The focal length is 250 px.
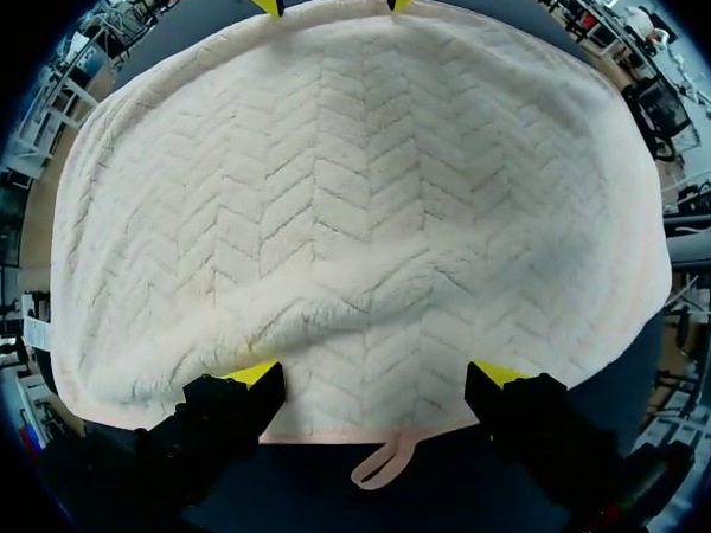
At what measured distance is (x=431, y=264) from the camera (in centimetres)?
10.6

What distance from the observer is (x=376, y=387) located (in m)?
0.102

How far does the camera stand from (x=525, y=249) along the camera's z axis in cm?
10.9

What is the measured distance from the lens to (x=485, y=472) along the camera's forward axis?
3.97 inches

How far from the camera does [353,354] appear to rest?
10.3cm

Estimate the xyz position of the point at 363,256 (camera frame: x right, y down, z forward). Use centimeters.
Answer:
(0.3, -0.4, 10.5)

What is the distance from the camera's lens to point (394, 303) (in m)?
0.104

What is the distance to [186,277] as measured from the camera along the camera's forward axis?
105 millimetres

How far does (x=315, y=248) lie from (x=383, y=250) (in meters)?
0.029

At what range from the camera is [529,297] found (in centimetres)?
10.8

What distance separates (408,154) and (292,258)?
73 millimetres

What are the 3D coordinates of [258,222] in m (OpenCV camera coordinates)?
(-0.043, -0.020, 0.106)

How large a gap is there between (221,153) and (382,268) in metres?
0.101

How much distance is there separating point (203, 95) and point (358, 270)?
149mm

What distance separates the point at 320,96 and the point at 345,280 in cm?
9.8

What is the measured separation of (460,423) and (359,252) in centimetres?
10.2

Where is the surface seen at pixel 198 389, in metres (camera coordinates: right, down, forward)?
(-0.054, 0.041, 0.066)

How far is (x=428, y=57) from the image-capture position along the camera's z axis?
4.51 inches
